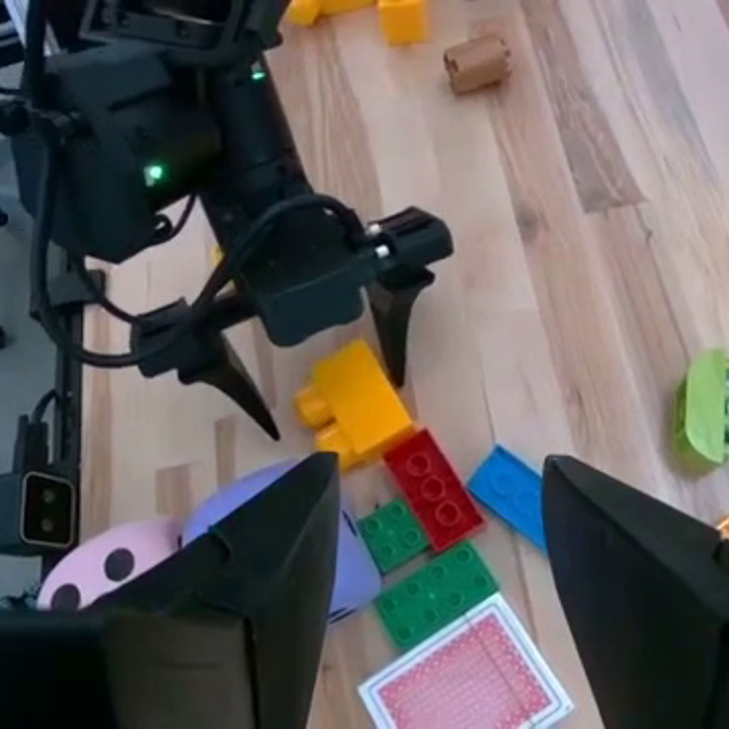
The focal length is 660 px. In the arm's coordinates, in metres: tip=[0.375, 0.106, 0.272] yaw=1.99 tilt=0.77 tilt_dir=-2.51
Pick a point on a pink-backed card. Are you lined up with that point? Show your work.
Pink-backed card: at (466, 685)
Spot straight below the gripper: (503, 586)
Offset right in the image ≈ -0.021 m
Offset up in the image ≈ -0.050 m
Image right, in the arm's axes = (cos(yaw), sin(yaw)) = (cos(1.99), sin(1.99)) = (-0.407, 0.913)
Image up, in the arm's axes = (-sin(yaw), cos(yaw)) = (-0.913, -0.407)
Move = offset right · image right + offset up · image up = -0.021 · (-0.407, 0.913) + (-0.050) · (-0.913, -0.407) = (0.054, 0.001) m
New position = tip + move = (0.375, 0.106) + (0.054, 0.001) = (0.429, 0.107) m
Length of the move = √(0.054² + 0.001²) = 0.054 m
Lined up (within 0.02 m)? 0.054 ≥ 0.02, so no
